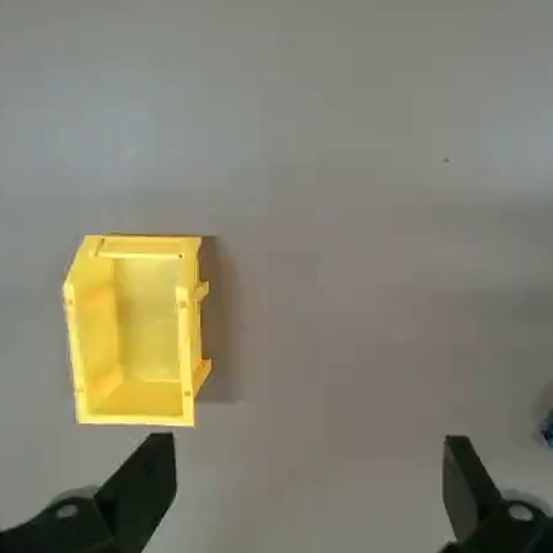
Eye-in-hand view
left/right shift for the yellow box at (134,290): Left by 21.4 cm.
the yellow box forward distance from tips along the approach axis: 34.5 cm.
